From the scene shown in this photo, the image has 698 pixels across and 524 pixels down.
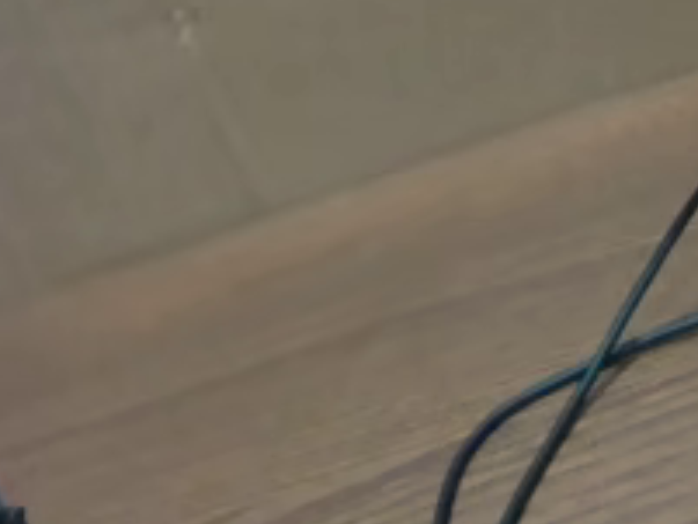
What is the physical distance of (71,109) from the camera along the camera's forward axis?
665mm

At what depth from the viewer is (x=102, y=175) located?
2.240ft

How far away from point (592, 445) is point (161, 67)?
1.181ft

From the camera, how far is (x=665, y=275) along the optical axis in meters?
0.46

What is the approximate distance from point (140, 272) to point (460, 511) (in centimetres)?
33.1

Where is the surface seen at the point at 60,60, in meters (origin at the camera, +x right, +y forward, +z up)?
(-0.153, 0.652, 0.111)

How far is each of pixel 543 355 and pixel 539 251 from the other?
0.263 ft

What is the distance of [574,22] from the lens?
603 mm

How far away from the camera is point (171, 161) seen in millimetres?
673

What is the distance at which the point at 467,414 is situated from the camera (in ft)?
1.43

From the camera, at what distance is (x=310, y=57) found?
632 mm

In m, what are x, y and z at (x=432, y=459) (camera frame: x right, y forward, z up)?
(0.032, 0.423, -0.071)

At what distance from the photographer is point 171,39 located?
63.8cm

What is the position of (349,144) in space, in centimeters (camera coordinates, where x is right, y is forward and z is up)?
(0.2, 65.4, 6.7)

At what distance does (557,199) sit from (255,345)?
0.514ft

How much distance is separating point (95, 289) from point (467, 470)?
0.34 metres

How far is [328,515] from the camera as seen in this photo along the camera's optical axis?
42.4 cm
